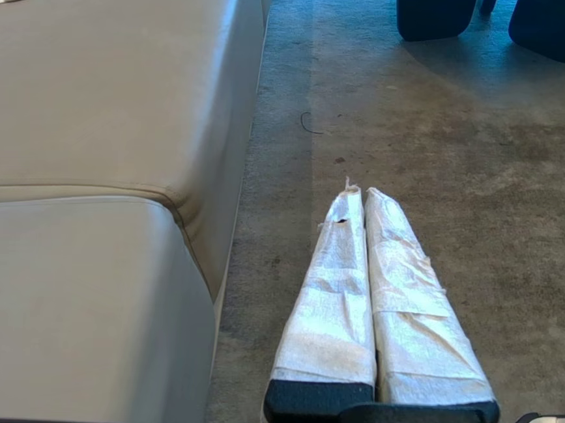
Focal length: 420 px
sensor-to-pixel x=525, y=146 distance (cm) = 103
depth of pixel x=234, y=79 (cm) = 63
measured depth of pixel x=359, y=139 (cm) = 108
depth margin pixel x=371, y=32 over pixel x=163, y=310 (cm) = 104
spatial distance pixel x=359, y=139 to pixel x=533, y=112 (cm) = 50
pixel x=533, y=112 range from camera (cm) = 110
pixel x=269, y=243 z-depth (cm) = 90
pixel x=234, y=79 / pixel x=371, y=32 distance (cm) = 96
